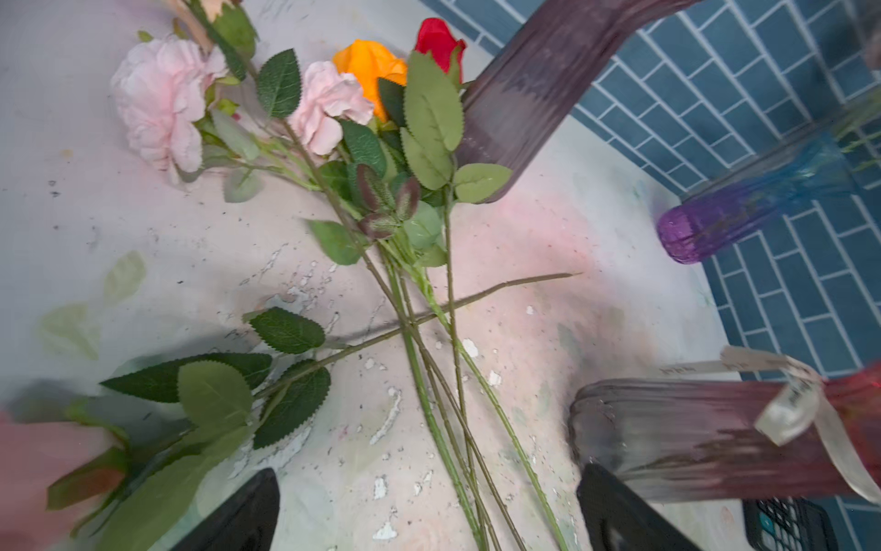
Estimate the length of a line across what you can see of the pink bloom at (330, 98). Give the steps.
Real size ≈ 6.0 cm
Edges: (293, 129), (356, 79)
Size in the image = √((356 - 293)² + (129 - 79)²) = 80 px
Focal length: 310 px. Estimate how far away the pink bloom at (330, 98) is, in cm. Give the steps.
Depth = focal length · real size / size in the image = 310 · 6.0 / 80 = 23.2 cm
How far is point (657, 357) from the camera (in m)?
0.445
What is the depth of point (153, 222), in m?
0.194
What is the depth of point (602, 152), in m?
0.586
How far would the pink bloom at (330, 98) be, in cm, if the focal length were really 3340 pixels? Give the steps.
Depth = focal length · real size / size in the image = 3340 · 6.0 / 80 = 250.5 cm
